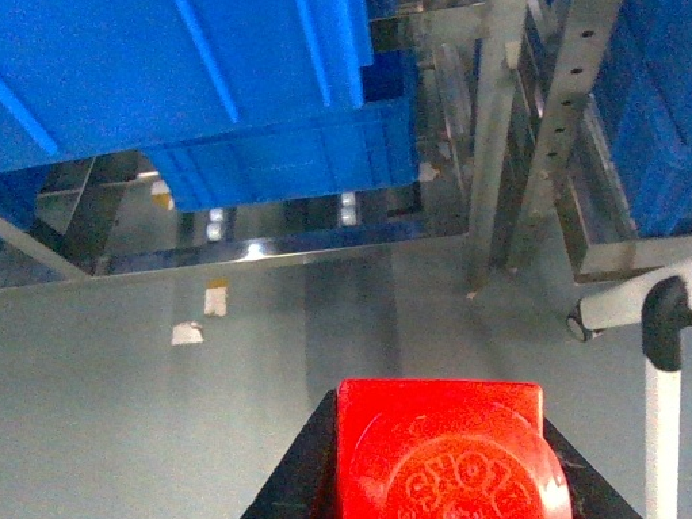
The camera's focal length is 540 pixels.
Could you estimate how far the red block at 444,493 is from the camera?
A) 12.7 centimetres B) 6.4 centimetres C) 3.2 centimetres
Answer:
B) 6.4 centimetres
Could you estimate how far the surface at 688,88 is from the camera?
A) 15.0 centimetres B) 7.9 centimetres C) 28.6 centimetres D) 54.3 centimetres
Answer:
D) 54.3 centimetres
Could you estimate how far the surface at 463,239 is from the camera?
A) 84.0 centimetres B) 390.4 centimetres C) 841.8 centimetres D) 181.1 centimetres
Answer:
A) 84.0 centimetres
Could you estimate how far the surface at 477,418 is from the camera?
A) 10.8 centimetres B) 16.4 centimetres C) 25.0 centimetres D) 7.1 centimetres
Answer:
D) 7.1 centimetres
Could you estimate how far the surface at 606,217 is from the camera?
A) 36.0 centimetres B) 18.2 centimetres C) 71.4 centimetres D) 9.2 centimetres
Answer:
C) 71.4 centimetres
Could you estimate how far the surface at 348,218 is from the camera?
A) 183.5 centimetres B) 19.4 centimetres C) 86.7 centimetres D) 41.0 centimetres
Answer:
C) 86.7 centimetres
